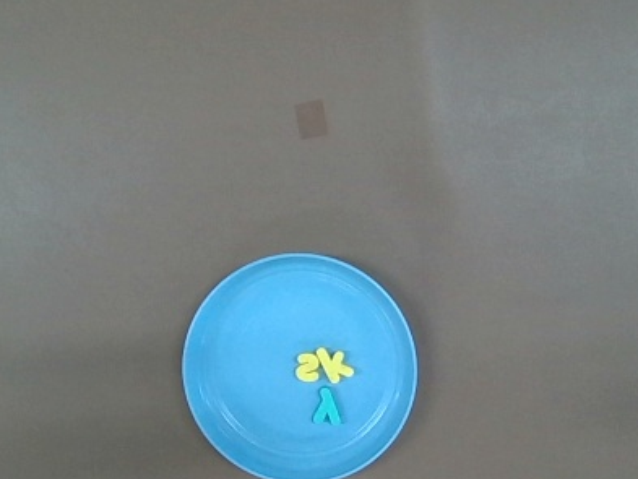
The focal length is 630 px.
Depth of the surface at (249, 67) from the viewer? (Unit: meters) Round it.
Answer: 0.54
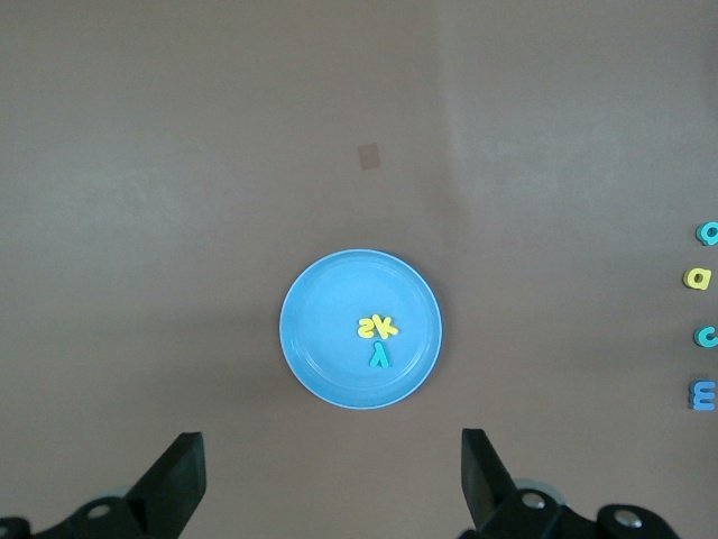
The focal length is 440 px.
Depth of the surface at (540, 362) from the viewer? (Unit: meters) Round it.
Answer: 0.54
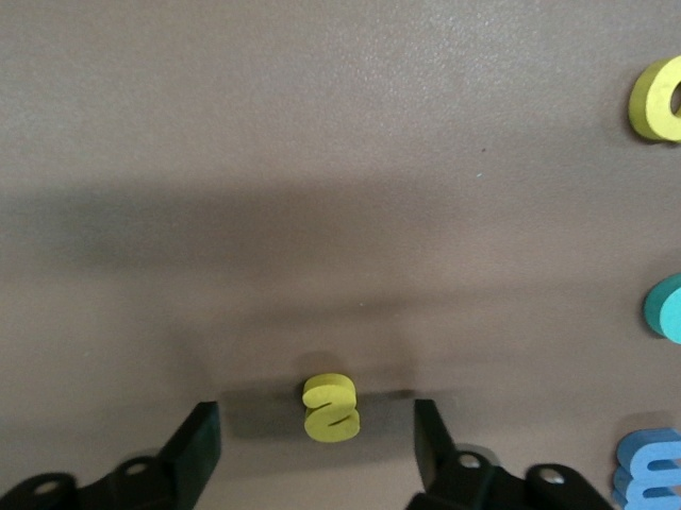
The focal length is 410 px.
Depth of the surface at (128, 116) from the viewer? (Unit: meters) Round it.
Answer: 0.12
